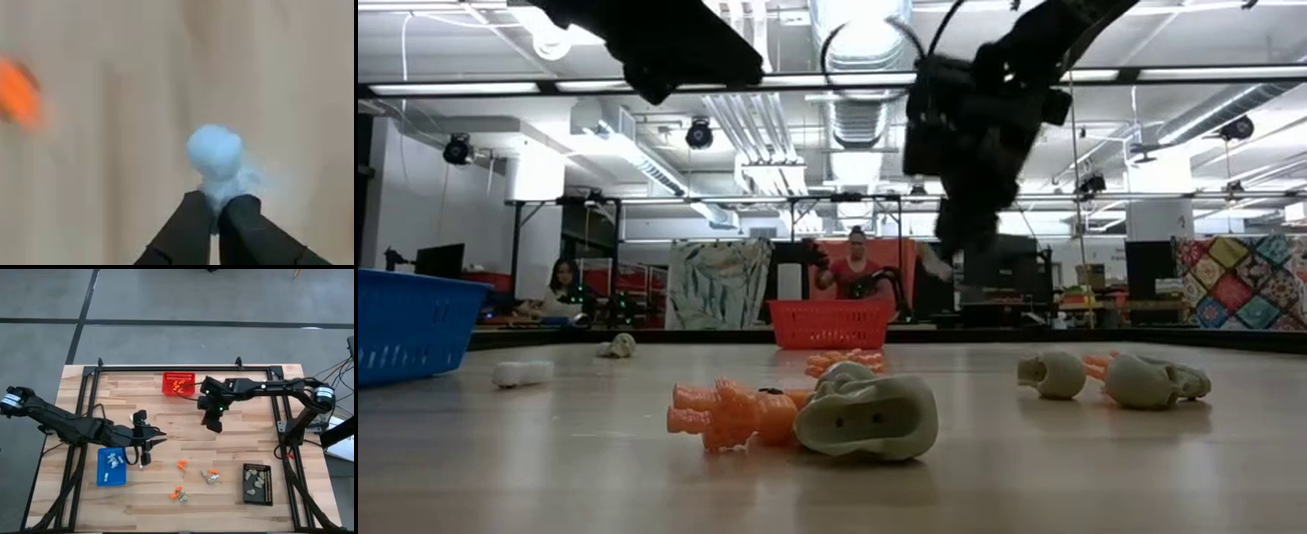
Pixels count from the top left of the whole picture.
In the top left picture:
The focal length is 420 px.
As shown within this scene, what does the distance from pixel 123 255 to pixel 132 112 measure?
0.244ft

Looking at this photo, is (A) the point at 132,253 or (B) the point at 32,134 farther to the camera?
(B) the point at 32,134

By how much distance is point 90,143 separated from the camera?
23.1 centimetres

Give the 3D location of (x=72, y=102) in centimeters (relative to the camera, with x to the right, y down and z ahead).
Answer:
(-5.9, -1.7, 24.0)

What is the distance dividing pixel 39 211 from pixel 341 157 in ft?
0.535

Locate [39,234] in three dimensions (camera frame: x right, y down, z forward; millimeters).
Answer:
(-77, 57, 235)

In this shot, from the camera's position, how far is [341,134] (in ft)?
0.601

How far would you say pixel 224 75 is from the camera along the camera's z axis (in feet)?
0.684

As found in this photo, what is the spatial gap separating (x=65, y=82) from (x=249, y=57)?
0.352 ft

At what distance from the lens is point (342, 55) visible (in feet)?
0.618

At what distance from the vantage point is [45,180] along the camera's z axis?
0.239 m

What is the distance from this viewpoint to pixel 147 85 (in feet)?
0.734

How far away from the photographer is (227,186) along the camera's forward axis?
0.100 metres

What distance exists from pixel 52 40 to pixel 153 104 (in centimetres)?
8.1

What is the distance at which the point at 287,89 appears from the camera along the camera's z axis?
0.641 feet

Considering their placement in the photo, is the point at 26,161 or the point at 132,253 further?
the point at 26,161

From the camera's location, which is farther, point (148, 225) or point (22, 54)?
point (22, 54)
